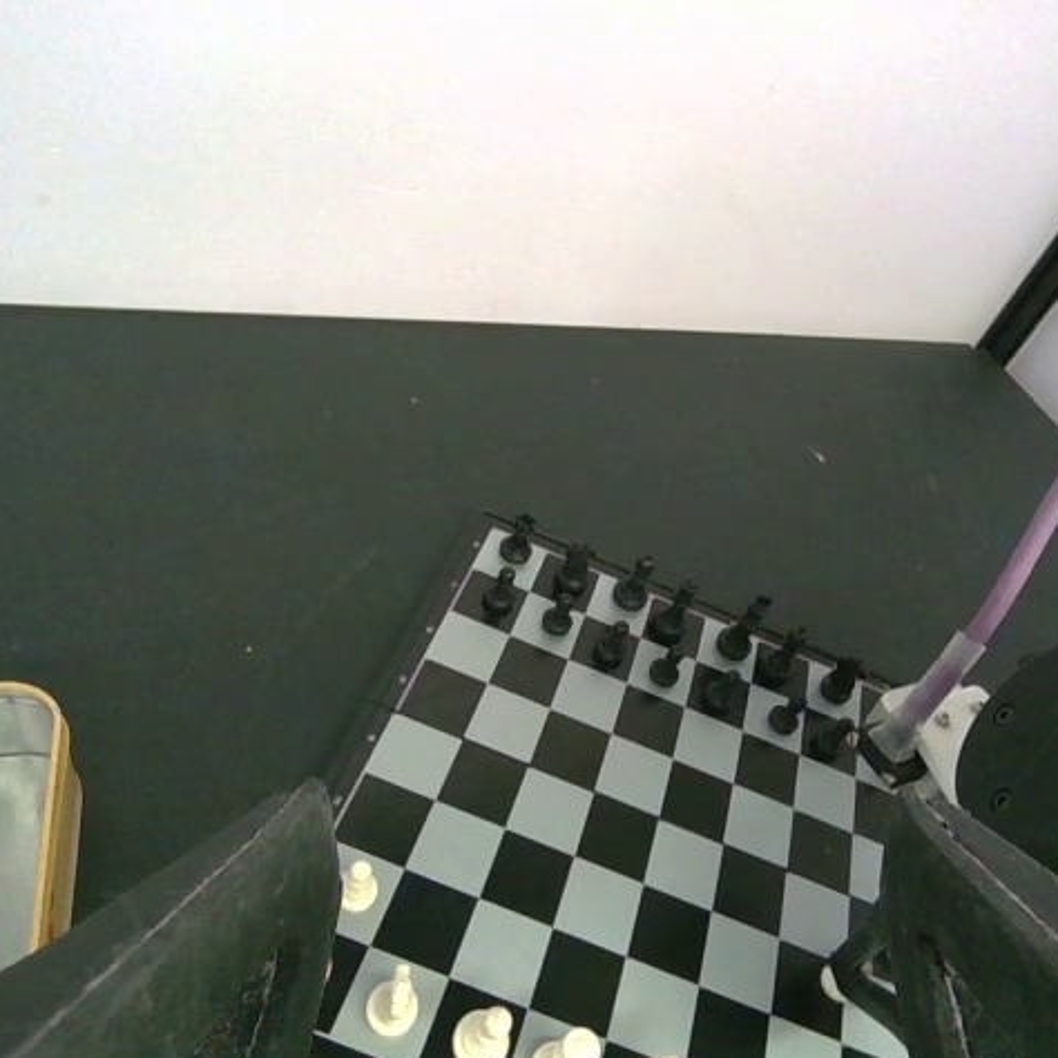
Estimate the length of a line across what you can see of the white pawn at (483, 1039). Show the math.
Real size ≈ 1.9 cm
Opposite edges: (454, 1039), (510, 1039)
Apparent size = 510 - 454 = 56 px
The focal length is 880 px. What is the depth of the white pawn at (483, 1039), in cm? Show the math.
Distance from the camera = focal length * real size / apparent size = 880 * 1.9 / 56 = 29.9 cm
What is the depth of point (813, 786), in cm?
42.7
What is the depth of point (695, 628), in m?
0.474
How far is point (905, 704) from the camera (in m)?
0.299
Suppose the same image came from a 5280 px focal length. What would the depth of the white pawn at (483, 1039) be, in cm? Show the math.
Distance from the camera = focal length * real size / apparent size = 5280 * 1.9 / 56 = 179.1 cm
